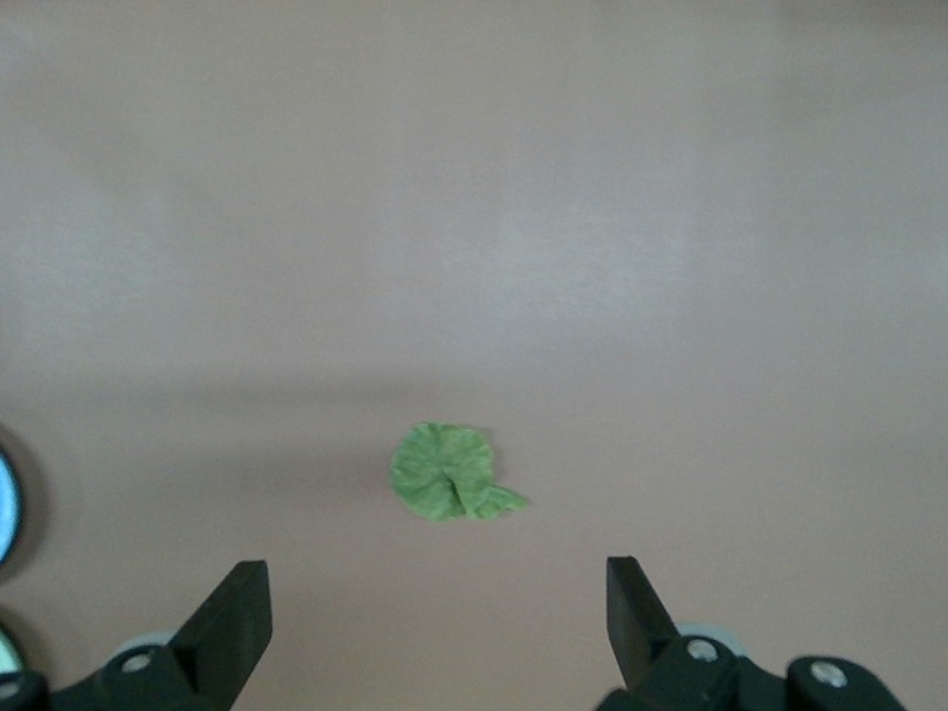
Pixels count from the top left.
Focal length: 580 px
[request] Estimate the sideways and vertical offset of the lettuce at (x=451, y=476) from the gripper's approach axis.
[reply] left by 1.3 centimeters; down by 11.4 centimeters
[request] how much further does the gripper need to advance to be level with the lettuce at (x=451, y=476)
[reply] 42.7 centimeters
